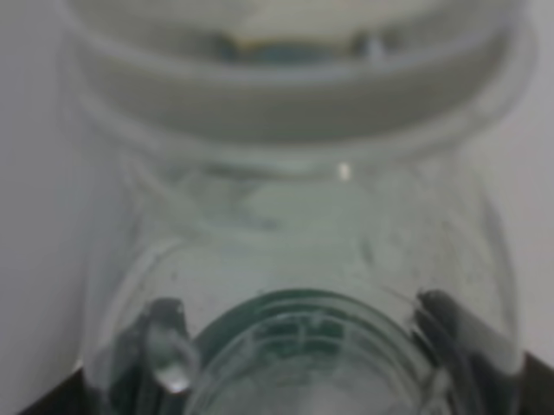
From the camera, how far is point (550, 101)?
=> around 0.253 m
Please give distance of point (529, 98) from point (550, 101).
=> around 0.009 m
Let me know the depth of point (529, 98).
=> around 0.259 m
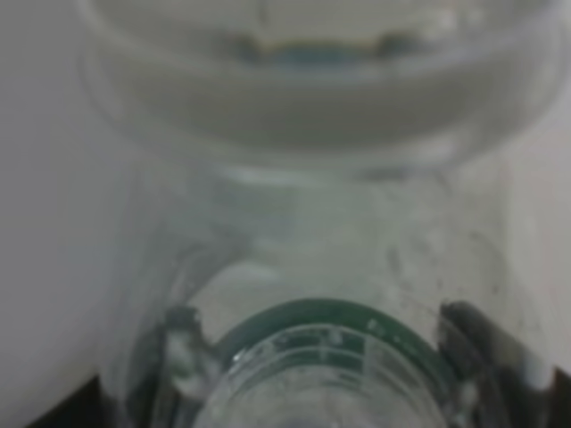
From the camera, how far is point (540, 330)?
=> around 0.287 m
Please give distance of point (540, 330) from point (558, 171).
=> around 0.110 m
Let me know the depth of point (43, 336).
=> around 0.327 m
